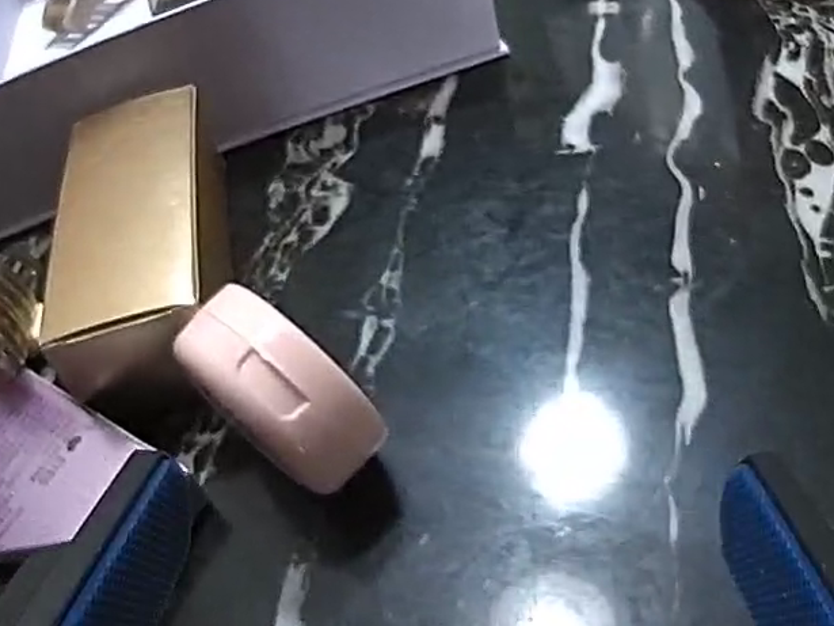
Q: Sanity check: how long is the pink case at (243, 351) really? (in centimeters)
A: About 4.8 centimetres.
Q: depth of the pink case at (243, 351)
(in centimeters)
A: About 16.2 centimetres.
